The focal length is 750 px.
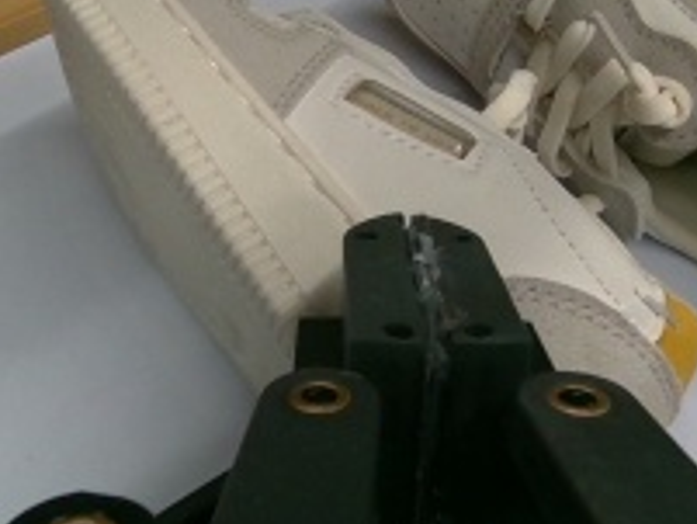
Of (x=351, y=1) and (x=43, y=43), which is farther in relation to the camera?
(x=351, y=1)

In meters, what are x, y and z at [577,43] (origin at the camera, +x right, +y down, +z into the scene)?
(0.052, -0.050, 0.170)

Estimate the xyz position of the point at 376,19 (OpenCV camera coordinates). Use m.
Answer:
(0.009, -0.082, 0.251)

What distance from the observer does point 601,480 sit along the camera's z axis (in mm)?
62

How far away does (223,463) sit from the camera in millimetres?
162

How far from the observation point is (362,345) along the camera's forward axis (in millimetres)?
79

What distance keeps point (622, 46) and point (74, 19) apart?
0.383 feet

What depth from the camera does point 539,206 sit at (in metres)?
0.12

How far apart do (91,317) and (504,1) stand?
0.13 m

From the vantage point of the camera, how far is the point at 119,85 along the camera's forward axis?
136mm

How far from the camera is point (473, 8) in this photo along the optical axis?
0.20 m

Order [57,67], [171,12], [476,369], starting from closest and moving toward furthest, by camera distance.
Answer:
[476,369], [171,12], [57,67]

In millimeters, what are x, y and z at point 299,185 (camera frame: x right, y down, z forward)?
(-8, -12, 118)

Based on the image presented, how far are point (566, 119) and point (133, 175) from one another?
0.10 meters

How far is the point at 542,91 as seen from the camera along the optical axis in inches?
7.25

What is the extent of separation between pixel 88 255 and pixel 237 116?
0.265 feet

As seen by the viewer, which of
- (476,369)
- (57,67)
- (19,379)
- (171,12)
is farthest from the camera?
(57,67)

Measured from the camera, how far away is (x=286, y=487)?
0.198 feet

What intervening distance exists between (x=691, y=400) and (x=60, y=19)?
0.556 feet

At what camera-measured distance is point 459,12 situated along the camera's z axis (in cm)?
19.9

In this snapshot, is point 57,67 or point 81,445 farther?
point 57,67

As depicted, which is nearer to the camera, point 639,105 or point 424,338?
point 424,338

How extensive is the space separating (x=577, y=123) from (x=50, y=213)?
0.444 feet
